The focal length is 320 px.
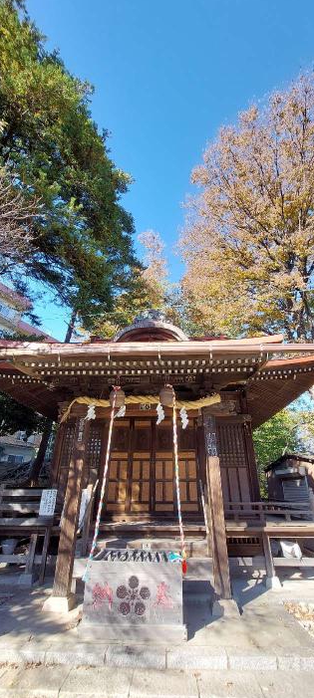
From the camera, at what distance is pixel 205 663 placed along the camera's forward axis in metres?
4.15

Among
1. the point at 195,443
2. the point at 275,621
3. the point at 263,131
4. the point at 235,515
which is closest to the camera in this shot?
the point at 275,621

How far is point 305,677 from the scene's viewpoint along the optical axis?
3982 mm

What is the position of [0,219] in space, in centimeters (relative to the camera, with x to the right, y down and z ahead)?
(-442, -366, 889)

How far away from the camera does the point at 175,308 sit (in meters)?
21.9

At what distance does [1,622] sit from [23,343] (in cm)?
467

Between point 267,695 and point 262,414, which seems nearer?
point 267,695

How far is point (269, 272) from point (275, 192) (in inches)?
141

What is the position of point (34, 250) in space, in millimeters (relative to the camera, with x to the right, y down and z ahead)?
(-4462, -3586, 11457)

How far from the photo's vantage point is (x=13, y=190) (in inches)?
371

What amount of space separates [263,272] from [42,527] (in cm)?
1283

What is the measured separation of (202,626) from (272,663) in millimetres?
1184

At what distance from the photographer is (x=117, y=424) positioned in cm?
940

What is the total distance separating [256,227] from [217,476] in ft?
41.3

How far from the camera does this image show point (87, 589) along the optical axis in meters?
4.81

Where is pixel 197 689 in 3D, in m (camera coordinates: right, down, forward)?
(0.48, 4.01, 3.73)

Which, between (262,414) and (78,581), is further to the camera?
(262,414)

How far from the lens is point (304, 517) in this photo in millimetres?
10038

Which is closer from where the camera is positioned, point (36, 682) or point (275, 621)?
point (36, 682)

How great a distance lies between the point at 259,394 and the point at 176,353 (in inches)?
180

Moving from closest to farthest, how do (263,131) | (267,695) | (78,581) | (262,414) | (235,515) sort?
(267,695) < (78,581) < (235,515) < (262,414) < (263,131)

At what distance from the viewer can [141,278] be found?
19099 mm

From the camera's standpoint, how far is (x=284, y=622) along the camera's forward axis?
17.1 feet
